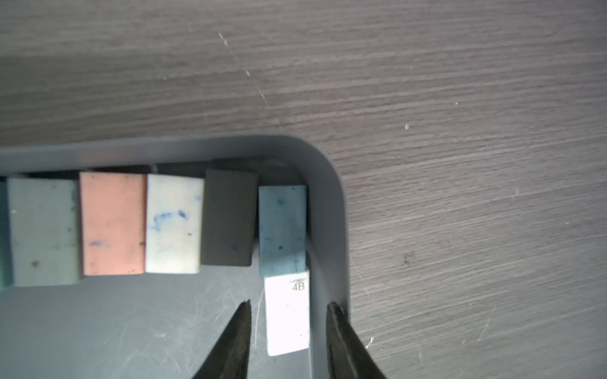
* **the blue eraser at pixel (x=282, y=226) depth (from camera) (cm):** 11
* **fingertip offset to the white eraser at pixel (x=287, y=315) (cm):** left 0; down 2; forward 1
